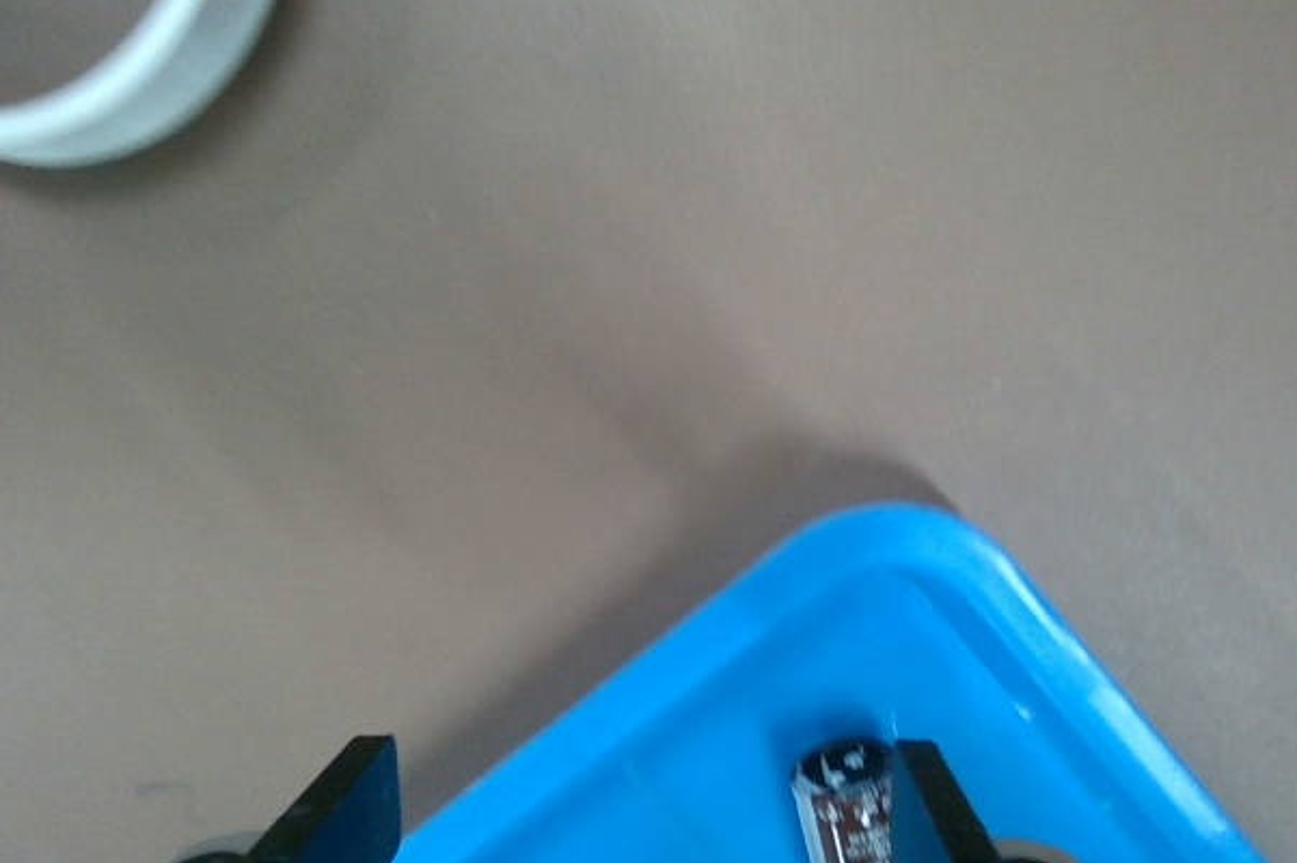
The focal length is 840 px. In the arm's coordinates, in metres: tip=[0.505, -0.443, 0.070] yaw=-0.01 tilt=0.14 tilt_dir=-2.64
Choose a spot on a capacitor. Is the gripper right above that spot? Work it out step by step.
Capacitor: pixel (857, 846)
Going straight down, the gripper lands at: (677, 693)
Gap right in the picture ≈ 0.044 m
Gap up in the picture ≈ -0.041 m
Picture right, in the arm's axes = (cos(yaw), sin(yaw)) = (cos(-0.01), sin(-0.01)) = (1.000, -0.010)
Picture up, in the arm's axes = (-sin(yaw), cos(yaw)) = (0.010, 1.000)
Move = gap right × picture right + gap up × picture up = 0.044 × (1.000, -0.010) + (-0.041) × (0.010, 1.000) = (0.044, -0.041) m
New position = tip + move = (0.505, -0.443) + (0.044, -0.041) = (0.549, -0.484) m
Distance to move = √(0.044² + (-0.041)²) = 0.060 m
Lined up (within 0.02 m)? 0.060 ≥ 0.02, so no
